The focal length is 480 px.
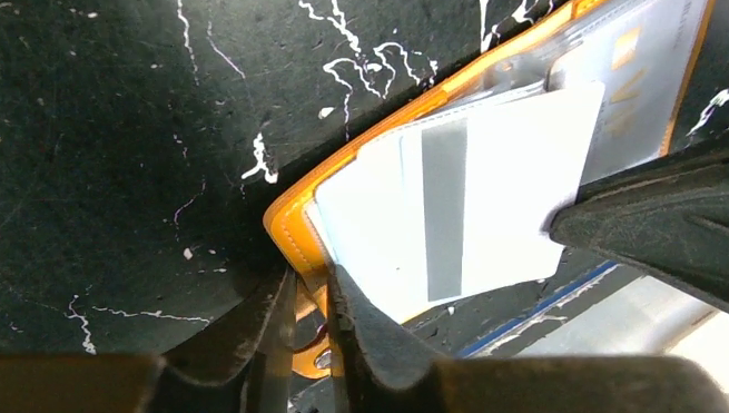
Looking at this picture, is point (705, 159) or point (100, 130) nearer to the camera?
point (100, 130)

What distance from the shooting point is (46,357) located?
0.104ft

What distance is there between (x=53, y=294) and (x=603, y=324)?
16.86 inches

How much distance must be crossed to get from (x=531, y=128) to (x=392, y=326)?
0.07 meters

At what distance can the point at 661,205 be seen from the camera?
143 millimetres

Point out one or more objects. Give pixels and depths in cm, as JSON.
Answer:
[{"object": "whitish credit card", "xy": [503, 189], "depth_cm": 15.0}]

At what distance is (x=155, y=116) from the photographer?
0.09m

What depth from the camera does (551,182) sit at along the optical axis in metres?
0.15

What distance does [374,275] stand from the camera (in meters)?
0.16

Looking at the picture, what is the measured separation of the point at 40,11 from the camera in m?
0.07

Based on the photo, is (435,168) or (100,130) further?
(435,168)

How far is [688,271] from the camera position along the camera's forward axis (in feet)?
0.51

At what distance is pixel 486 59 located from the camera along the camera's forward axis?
5.13 inches

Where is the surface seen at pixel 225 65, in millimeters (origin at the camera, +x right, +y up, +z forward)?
(-28, 28, 94)

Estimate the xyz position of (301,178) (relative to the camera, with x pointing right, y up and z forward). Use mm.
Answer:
(-17, 7, 125)

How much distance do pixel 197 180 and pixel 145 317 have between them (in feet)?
0.15

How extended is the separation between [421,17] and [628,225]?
9.0 cm

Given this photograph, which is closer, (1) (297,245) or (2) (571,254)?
(1) (297,245)
